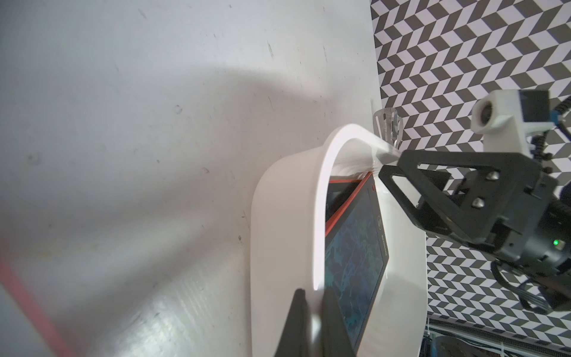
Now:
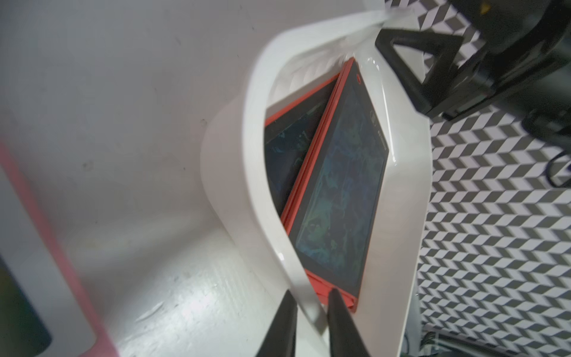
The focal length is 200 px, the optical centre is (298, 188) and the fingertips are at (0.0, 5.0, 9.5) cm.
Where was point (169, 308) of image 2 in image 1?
[148, 318]
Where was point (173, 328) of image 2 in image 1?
[154, 340]
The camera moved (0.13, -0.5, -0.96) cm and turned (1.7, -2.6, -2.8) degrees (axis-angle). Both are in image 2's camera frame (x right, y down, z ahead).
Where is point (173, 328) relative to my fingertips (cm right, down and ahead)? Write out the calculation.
Same point in image 1: (154, 340)
Lens distortion: small, but non-square pixels can throw off triangulation
Depth by eye ≈ 10.7 cm
Right of the camera ≈ -6.8 cm
Down from the camera ≈ 7.0 cm
From the fingertips = (right, down, depth) − fingertips = (-6.8, 7.0, 10.7) − (0.0, 5.0, 9.5) = (-6.8, 2.0, 1.2) cm
Is that point where the fingertips would close? no
